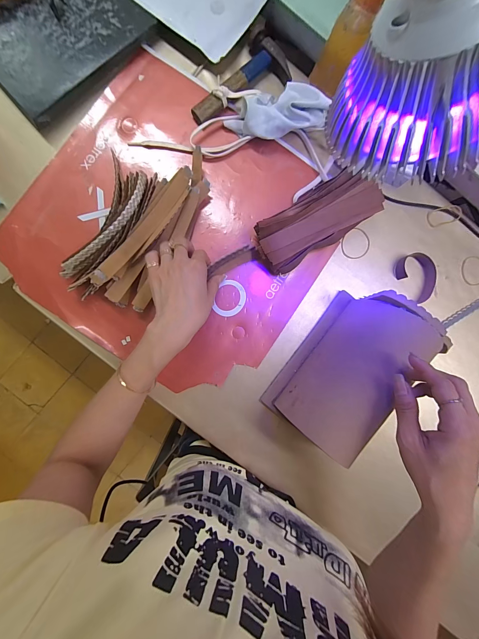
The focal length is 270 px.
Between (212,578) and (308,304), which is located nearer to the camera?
(212,578)

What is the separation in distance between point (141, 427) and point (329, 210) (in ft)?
3.518

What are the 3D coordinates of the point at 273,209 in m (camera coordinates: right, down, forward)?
(0.053, -0.168, 0.418)

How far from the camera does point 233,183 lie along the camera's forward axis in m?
0.415

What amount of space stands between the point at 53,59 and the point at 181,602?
613mm

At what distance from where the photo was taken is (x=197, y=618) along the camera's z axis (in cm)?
15.6

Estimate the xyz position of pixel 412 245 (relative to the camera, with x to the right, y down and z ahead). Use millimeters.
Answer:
(275, -118, 435)

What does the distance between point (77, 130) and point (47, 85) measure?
0.199 feet

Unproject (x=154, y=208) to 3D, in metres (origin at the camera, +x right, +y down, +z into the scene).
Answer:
(-0.120, -0.156, 0.386)

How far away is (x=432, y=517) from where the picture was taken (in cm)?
24.8

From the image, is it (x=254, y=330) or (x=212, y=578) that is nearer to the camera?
(x=212, y=578)

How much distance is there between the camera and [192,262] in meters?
0.330

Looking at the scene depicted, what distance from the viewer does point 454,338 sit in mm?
441

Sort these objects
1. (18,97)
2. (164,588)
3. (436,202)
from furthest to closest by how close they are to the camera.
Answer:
1. (436,202)
2. (18,97)
3. (164,588)

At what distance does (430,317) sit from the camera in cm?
31.3

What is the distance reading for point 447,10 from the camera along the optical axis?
0.312ft

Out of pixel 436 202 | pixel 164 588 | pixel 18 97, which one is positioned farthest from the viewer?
pixel 436 202

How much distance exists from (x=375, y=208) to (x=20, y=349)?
1313 millimetres

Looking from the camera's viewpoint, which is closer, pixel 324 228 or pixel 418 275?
pixel 324 228

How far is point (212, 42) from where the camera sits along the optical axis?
15.60 inches

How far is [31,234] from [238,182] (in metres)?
0.310

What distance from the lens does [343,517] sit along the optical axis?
0.418 m

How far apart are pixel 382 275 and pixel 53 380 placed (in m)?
1.233
